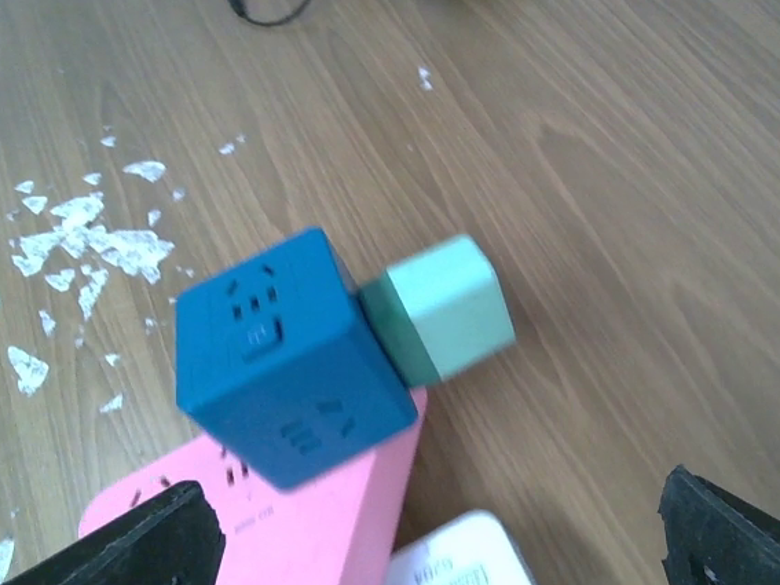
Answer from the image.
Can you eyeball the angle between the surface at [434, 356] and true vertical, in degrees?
roughly 27°
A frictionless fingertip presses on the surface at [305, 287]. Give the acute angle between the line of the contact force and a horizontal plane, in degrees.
roughly 68°
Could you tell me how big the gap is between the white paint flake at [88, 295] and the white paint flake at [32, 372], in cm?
roughly 3 cm
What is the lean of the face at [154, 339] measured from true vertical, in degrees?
roughly 90°
